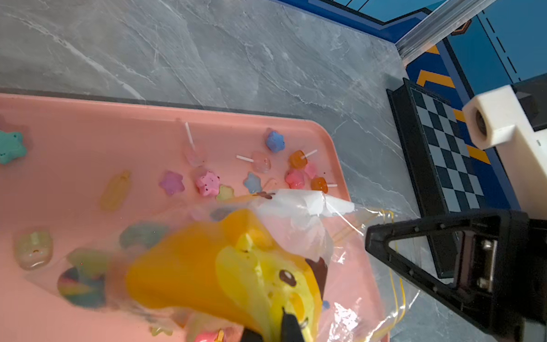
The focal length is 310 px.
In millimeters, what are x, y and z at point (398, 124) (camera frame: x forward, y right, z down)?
(550, 223, -80)

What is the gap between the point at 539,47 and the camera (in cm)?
54.0

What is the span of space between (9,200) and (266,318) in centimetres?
22.0

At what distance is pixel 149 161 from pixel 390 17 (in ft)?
1.907

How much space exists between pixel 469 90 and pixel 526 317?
23.74 inches

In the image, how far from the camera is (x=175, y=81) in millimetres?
326

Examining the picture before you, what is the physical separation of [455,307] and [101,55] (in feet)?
1.116

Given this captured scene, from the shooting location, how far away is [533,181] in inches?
7.39

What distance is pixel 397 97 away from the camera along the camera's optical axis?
560mm

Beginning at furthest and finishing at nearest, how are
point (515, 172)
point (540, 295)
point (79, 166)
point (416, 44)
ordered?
point (416, 44)
point (79, 166)
point (515, 172)
point (540, 295)

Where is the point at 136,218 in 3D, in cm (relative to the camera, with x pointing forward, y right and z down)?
(25.6, -11.2, 3.6)

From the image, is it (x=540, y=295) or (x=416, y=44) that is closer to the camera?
(x=540, y=295)

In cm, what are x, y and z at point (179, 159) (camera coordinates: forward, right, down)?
(29.4, -9.0, -1.1)

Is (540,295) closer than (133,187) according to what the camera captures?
Yes

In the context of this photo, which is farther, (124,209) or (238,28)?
(238,28)

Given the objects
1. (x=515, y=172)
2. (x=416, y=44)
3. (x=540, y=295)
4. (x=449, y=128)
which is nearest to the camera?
(x=540, y=295)

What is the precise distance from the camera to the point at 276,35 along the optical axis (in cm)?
45.0

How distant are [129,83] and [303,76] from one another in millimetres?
247

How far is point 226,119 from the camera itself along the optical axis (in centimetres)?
33.6

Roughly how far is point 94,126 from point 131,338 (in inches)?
6.24

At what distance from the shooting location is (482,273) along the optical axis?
18.7 centimetres

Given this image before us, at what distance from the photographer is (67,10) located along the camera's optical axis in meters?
0.286

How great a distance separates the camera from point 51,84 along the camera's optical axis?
0.257 meters
